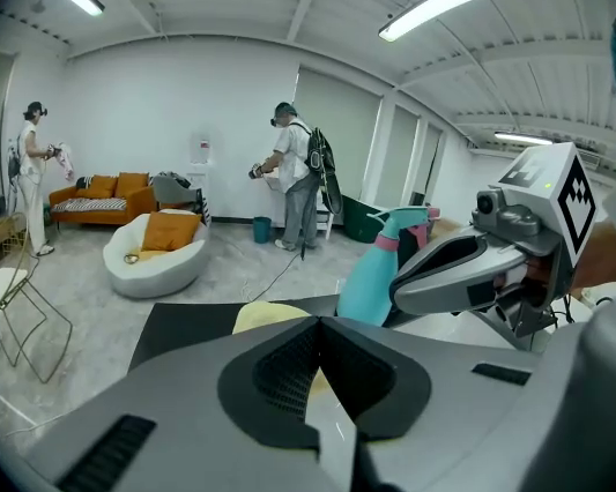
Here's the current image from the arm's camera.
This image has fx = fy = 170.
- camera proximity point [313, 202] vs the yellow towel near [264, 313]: the yellow towel near [264, 313]
